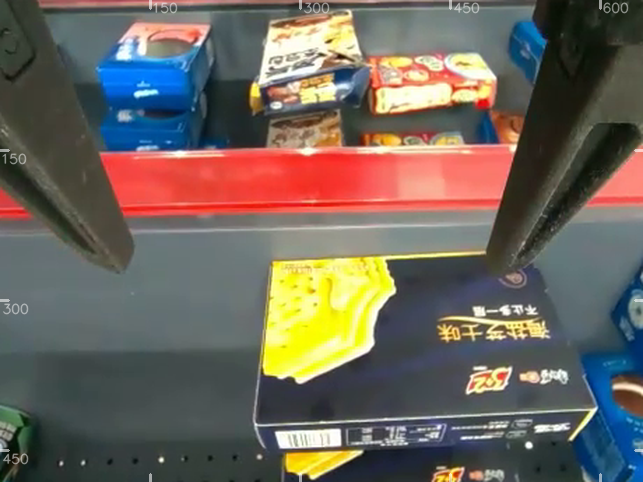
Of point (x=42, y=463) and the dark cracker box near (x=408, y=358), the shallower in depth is the dark cracker box near (x=408, y=358).
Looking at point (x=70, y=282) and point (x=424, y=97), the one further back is point (x=424, y=97).
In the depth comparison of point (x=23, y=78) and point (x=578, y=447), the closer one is point (x=23, y=78).
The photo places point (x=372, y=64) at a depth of 58.7 centimeters.
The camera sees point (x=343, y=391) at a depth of 22.3 centimeters.
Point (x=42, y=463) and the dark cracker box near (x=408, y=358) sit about 42.4 centimeters from each other.
